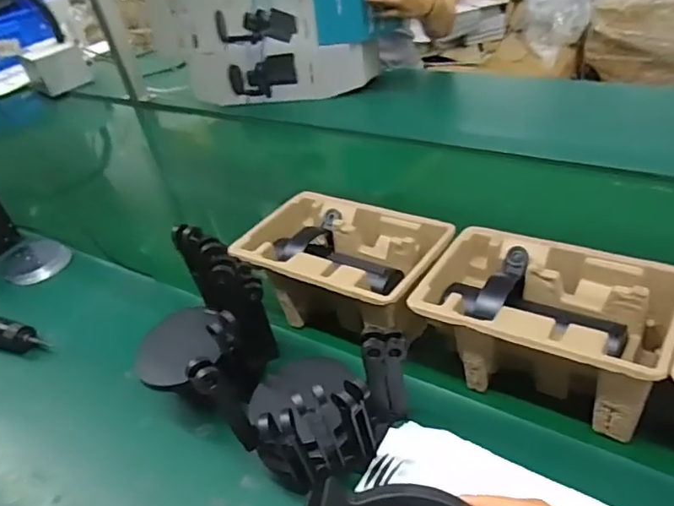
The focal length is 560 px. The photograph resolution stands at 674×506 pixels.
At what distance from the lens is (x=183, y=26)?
1.243 meters

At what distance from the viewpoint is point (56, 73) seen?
1.565 m

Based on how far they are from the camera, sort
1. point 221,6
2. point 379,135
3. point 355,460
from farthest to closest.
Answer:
point 379,135
point 221,6
point 355,460

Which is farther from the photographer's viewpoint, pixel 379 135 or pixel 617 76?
pixel 617 76

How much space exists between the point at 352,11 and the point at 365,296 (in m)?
0.830

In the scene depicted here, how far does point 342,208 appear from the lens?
2.249 ft

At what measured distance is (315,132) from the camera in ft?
4.441

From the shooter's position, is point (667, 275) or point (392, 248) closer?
point (667, 275)

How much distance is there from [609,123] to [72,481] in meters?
1.598

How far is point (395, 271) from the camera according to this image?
60.0 centimetres

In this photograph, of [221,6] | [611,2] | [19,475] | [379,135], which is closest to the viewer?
[19,475]

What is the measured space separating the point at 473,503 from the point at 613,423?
0.270 m

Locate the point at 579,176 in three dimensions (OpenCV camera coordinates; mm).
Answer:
(568, -176, 1295)

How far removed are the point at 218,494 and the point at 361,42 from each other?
95.5cm

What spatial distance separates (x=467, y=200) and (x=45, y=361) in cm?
103.0

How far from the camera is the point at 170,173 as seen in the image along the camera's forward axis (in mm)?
1537

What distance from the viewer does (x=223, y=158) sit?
1358 mm

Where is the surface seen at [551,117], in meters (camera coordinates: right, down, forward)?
(0.637, -0.395, 1.661)

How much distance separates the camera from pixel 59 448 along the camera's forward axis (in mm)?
592

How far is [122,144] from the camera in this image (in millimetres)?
1822

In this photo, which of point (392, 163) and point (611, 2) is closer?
point (392, 163)

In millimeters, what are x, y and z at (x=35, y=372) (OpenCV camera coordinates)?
(-376, 152, 702)

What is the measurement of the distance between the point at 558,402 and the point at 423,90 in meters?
0.944
